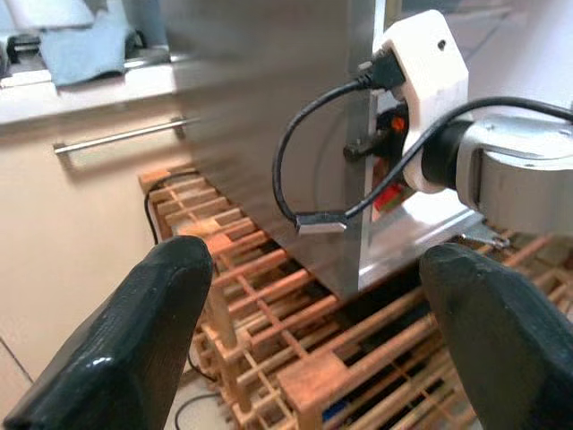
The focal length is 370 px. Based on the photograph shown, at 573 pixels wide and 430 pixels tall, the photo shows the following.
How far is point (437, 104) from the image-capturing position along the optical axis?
231mm

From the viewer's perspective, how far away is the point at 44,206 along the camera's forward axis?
1.865ft

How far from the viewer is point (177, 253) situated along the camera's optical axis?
84 mm

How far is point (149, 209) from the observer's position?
2.129 feet

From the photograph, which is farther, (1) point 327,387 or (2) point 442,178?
(1) point 327,387

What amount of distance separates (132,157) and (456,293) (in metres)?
0.62

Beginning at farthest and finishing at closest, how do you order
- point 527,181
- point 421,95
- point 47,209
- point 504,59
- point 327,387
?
point 47,209 → point 504,59 → point 327,387 → point 421,95 → point 527,181

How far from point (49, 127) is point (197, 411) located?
28.22 inches

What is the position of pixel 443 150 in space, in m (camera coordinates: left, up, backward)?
(-0.099, 0.044, -0.233)

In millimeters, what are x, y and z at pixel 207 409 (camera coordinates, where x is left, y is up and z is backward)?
(203, -470, -890)

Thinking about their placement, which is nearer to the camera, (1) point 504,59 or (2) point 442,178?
(2) point 442,178

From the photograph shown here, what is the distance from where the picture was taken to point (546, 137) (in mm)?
198

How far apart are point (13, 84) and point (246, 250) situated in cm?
41.8

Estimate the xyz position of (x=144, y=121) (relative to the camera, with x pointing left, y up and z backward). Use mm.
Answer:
(238, 159, -593)

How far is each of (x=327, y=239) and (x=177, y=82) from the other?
1.272 ft

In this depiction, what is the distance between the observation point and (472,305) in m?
0.08

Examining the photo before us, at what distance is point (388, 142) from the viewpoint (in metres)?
0.27

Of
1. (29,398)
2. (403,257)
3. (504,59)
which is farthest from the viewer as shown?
(504,59)

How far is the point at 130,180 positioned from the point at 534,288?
0.65m

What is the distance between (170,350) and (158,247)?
0.03 m

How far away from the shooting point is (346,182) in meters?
0.28

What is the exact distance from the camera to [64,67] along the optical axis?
0.51 meters
